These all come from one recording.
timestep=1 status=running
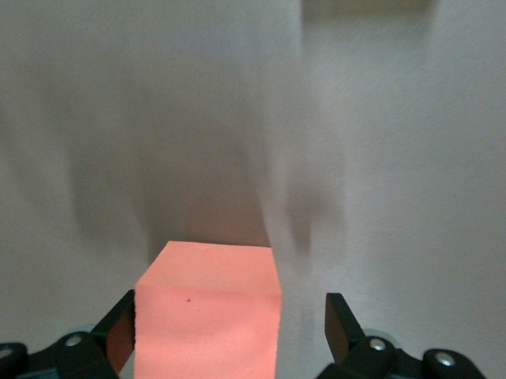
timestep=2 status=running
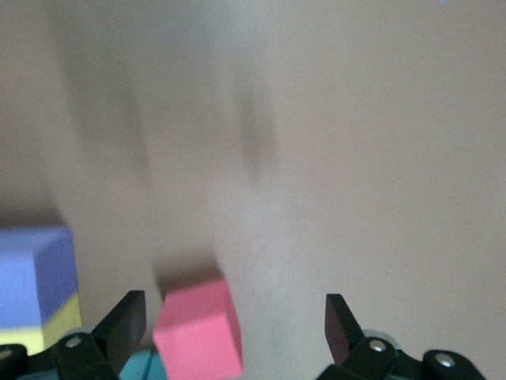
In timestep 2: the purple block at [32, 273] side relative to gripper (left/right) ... left
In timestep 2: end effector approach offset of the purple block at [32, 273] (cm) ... 6
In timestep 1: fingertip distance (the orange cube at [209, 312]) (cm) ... 4
